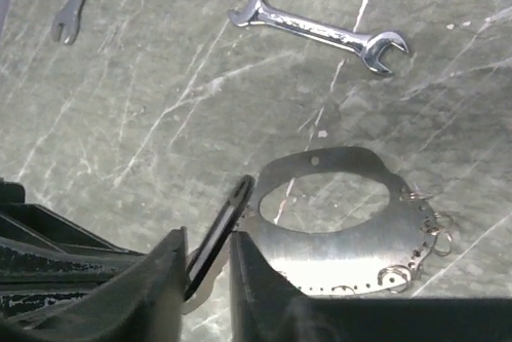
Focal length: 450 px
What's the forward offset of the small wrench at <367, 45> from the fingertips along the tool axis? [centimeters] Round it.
roughly 23 centimeters
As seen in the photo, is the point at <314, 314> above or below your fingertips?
below
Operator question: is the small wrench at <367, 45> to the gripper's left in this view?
no
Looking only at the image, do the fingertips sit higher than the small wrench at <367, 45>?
no
